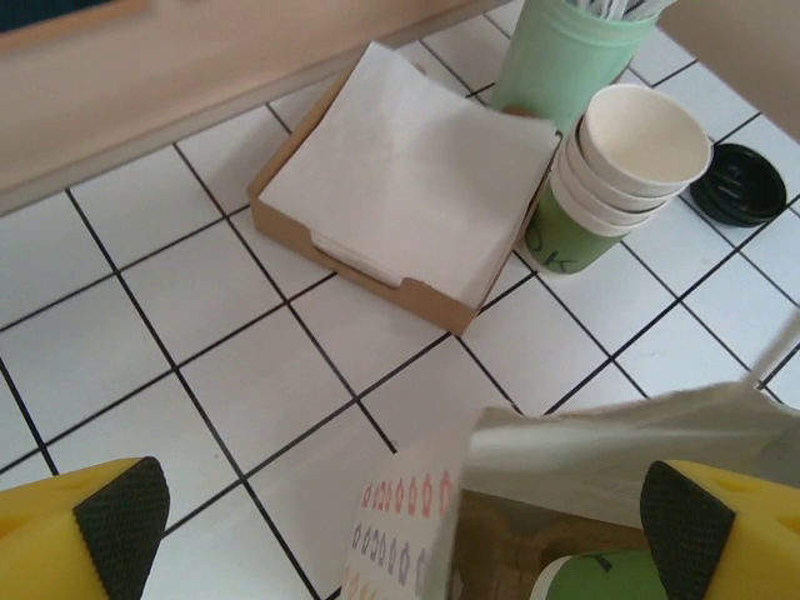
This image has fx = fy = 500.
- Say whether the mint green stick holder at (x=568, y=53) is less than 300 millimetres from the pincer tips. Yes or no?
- no
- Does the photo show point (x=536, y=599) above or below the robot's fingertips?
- below
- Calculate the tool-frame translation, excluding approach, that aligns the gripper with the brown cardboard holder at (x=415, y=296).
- right by 1.1 centimetres, then down by 9.7 centimetres
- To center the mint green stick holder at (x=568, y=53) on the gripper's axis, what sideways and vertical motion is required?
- right by 13.6 centimetres, then up by 7.7 centimetres
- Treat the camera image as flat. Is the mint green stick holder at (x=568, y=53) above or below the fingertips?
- above
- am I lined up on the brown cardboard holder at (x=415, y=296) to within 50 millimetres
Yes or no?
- no
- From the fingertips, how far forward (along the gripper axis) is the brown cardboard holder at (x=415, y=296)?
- about 28.4 centimetres
